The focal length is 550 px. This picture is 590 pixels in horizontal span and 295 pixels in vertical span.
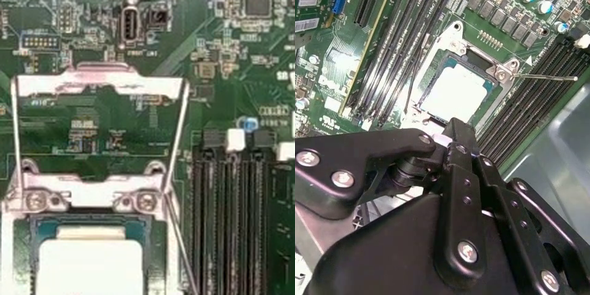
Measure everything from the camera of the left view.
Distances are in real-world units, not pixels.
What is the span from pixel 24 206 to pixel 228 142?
8.8 centimetres

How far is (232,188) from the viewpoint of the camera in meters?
0.24

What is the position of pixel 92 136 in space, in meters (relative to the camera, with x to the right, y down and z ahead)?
(-0.024, -0.005, 0.234)

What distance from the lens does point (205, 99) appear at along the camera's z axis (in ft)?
0.79

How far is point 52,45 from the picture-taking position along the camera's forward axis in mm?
231

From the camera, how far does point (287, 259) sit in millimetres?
226

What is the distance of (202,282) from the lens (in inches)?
9.51

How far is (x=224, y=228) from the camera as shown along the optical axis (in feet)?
0.80

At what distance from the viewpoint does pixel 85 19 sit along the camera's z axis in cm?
23.3

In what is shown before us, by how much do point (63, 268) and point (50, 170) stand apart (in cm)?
4.1

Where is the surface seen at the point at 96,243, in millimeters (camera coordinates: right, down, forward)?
(-21, 40, 228)

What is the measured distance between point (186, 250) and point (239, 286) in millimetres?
28

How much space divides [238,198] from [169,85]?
7.5cm

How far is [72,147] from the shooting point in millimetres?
233

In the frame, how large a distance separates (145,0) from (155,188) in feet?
0.27

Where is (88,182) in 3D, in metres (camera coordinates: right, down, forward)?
(-0.025, 0.015, 0.230)

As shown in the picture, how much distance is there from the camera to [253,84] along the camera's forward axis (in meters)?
0.24

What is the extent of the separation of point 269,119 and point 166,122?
46mm
